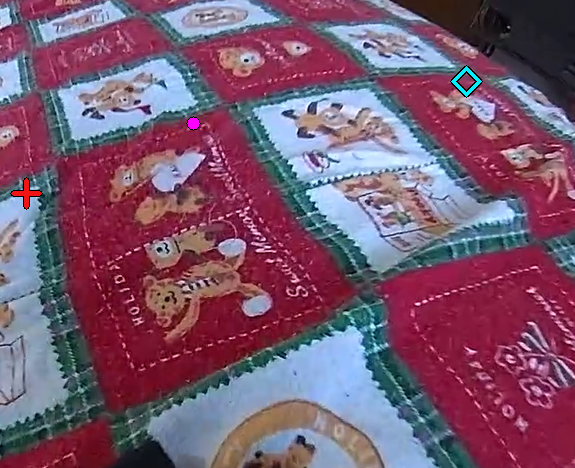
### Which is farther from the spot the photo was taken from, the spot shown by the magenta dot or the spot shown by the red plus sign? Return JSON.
{"result": "spot shown by the magenta dot"}

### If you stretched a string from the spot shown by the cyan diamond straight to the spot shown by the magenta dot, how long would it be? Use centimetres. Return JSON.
{"result_cm": 19}

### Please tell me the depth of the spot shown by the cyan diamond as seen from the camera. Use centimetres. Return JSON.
{"result_cm": 33}

